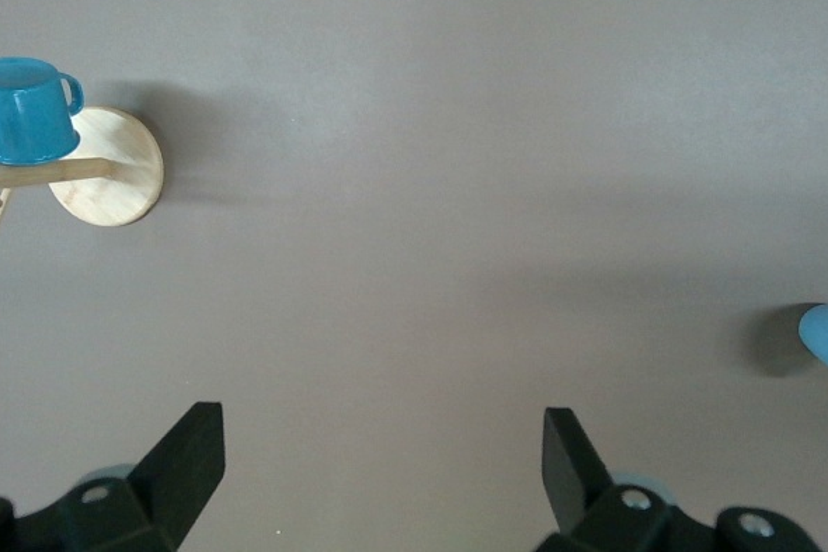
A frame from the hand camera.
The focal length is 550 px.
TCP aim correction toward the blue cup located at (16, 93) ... Left 31.4 cm, then up 15.0 cm
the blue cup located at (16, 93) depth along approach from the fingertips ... 28.3 cm
